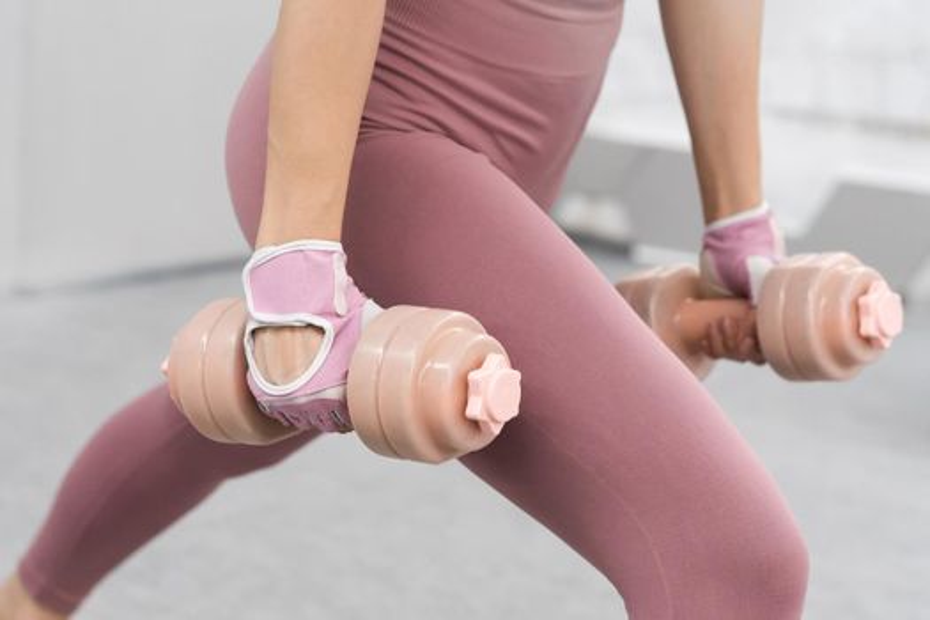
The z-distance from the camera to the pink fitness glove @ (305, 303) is 170 centimeters.
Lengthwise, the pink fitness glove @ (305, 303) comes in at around 14 centimeters.
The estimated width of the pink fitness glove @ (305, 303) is 9 centimeters.
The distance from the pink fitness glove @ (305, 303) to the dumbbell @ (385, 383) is 10 centimeters.
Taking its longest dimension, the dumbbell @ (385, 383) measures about 26 centimeters.
